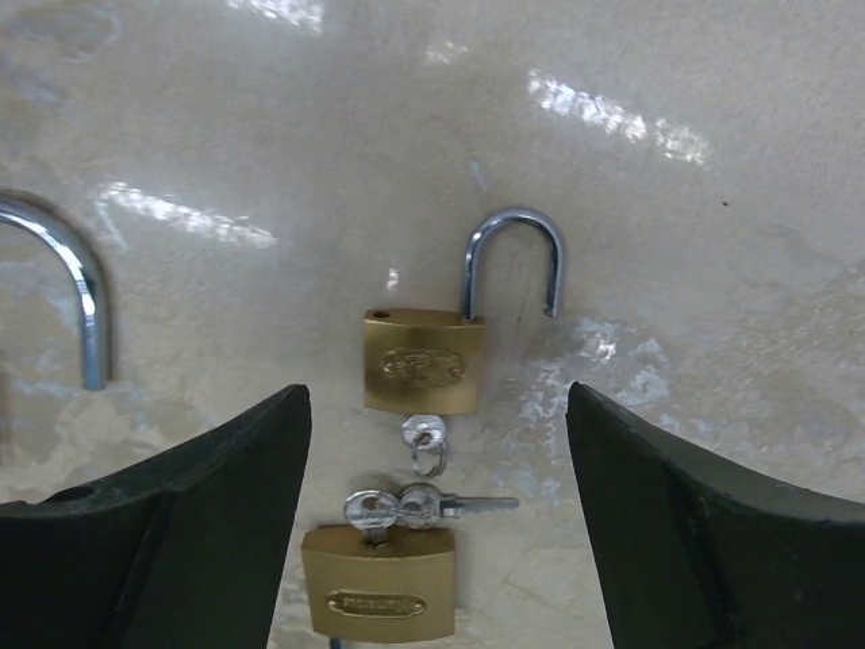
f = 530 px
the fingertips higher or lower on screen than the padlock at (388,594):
higher
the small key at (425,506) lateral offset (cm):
0.5 left
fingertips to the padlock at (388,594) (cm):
9.4
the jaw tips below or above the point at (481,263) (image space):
below
